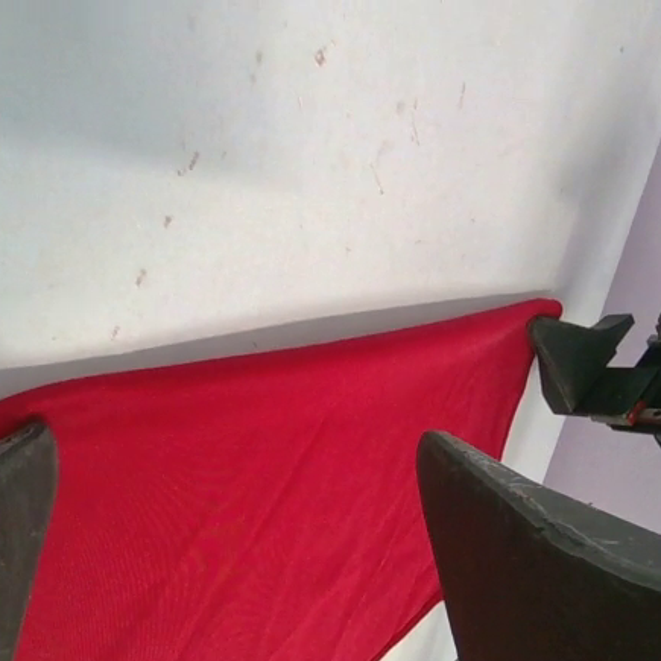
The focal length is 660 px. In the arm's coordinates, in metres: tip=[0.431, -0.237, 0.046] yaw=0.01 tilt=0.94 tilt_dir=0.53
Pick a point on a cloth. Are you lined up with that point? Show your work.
Cloth: pixel (239, 578)
Going straight down, the gripper lands at: (128, 398)
Gap right in the picture ≈ 0.047 m
Gap up in the picture ≈ -0.099 m
Picture right, in the arm's axes = (cos(yaw), sin(yaw)) = (cos(0.01), sin(0.01)) = (1.000, 0.010)
Picture up, in the arm's axes = (-sin(yaw), cos(yaw)) = (-0.010, 1.000)
Move = gap right × picture right + gap up × picture up = 0.047 × (1.000, 0.010) + (-0.099) × (-0.010, 1.000) = (0.048, -0.099) m
New position = tip + move = (0.431, -0.237) + (0.048, -0.099) = (0.479, -0.336) m
Distance to move = √(0.048² + (-0.099)²) = 0.110 m
Lined up (within 0.02 m)? 0.110 ≥ 0.02, so no
